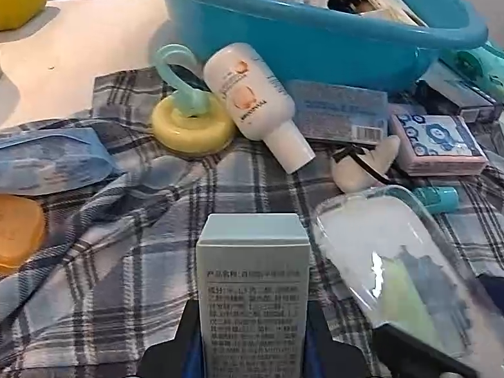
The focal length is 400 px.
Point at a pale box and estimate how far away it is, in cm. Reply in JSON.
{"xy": [254, 342], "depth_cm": 10.3}
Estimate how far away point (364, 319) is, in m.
0.19
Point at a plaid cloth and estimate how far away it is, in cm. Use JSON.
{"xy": [9, 342], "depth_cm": 15.2}
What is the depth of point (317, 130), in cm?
26.3
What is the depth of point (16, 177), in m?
0.18
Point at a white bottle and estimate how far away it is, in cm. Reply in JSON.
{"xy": [254, 103], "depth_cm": 23.1}
